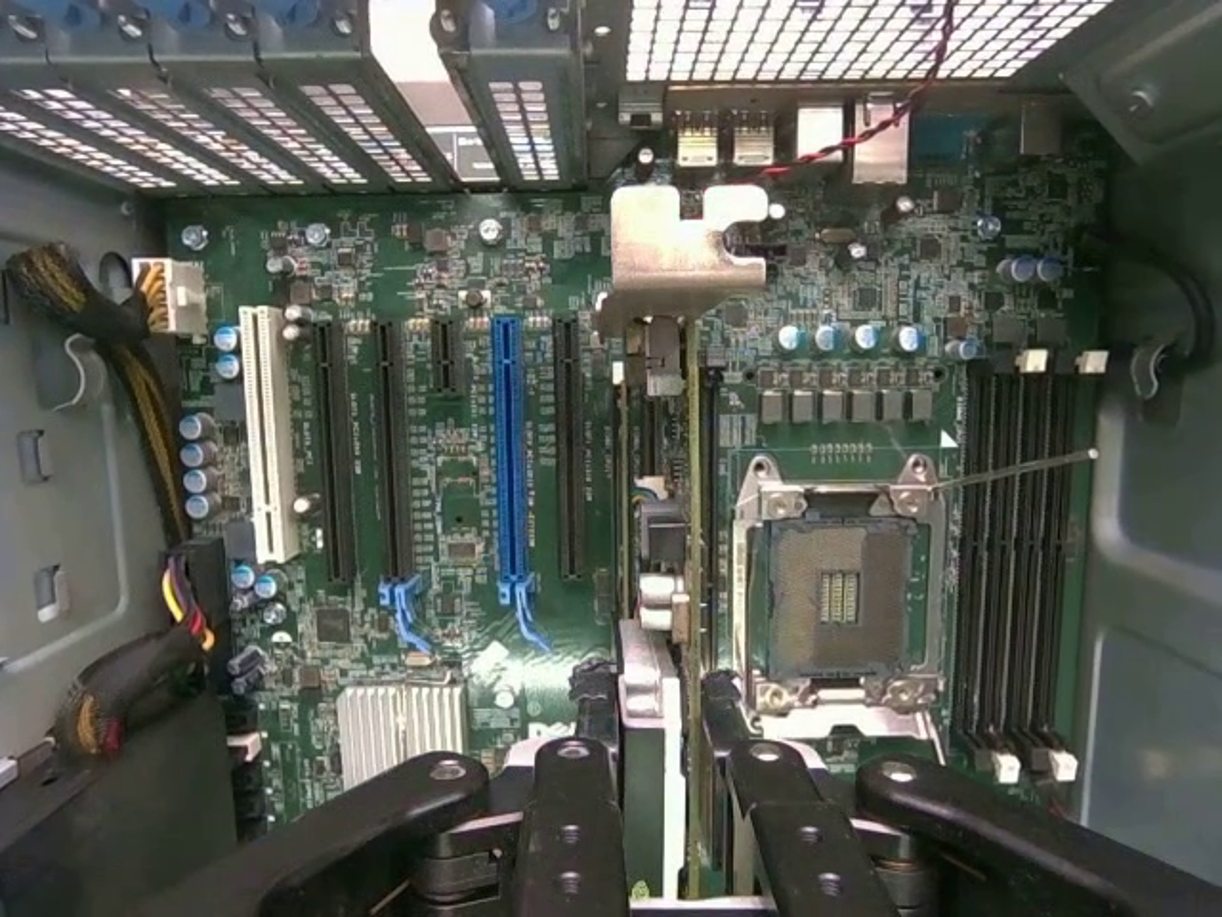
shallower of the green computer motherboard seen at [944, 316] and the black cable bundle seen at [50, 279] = the black cable bundle
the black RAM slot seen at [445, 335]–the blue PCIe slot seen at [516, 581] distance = 3.4 inches
